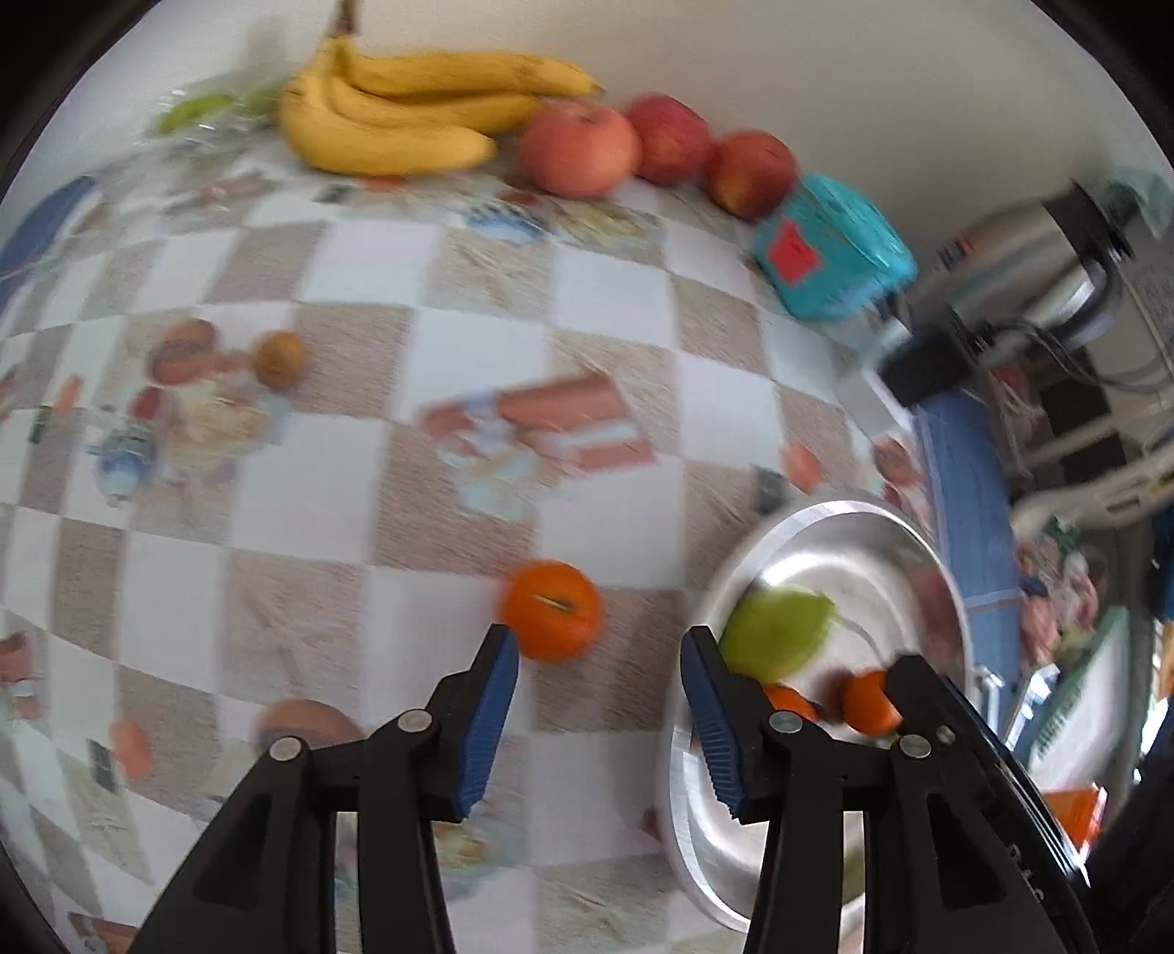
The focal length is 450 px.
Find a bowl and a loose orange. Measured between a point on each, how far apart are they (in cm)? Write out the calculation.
Bowl: at (947, 580), depth ≈ 21.4 cm
Loose orange: at (551, 611), depth ≈ 14.7 cm
Gap across the image ≈ 23.2 cm
Depth gap = 21.4 − 14.7 = 6.7 cm
Total distance = √(gap across the image² + depth gap²) = √(23.2² + 6.7²) = 24.1 cm
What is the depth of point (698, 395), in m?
0.222
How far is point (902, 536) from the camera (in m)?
0.213
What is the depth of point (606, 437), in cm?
20.1
